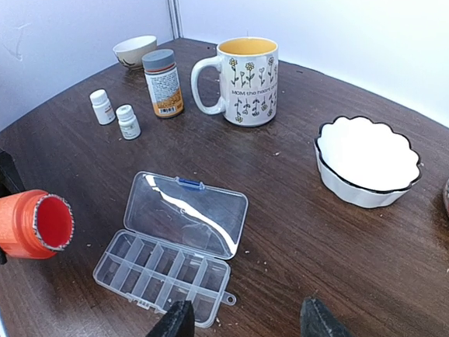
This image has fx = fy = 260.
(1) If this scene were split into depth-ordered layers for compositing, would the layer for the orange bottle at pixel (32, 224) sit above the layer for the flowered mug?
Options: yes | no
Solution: yes
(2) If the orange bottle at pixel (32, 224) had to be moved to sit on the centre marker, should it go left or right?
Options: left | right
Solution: right
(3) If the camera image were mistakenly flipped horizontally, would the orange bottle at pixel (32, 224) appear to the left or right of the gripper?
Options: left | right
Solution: right
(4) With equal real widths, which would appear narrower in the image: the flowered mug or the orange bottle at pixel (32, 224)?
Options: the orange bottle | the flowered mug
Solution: the flowered mug
